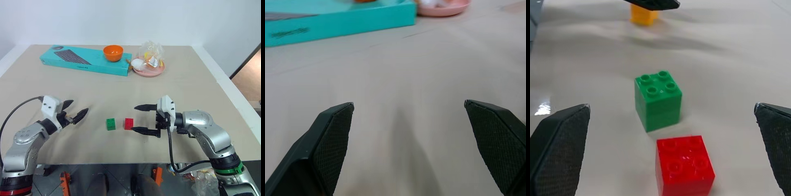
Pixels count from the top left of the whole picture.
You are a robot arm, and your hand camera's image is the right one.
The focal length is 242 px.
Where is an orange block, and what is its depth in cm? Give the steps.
Pixel: (644, 14)
Edges: (630, 13), (654, 20)
Size in the image = √((654 − 630)² + (20 − 13)²) = 25 px
Actual size ≈ 3.3 cm
Depth = focal length × actual size ÷ size in the image = 242 × 3.3 ÷ 25 = 31.9 cm
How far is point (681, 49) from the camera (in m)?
0.287
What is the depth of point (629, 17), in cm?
34.2
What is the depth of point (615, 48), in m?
0.286
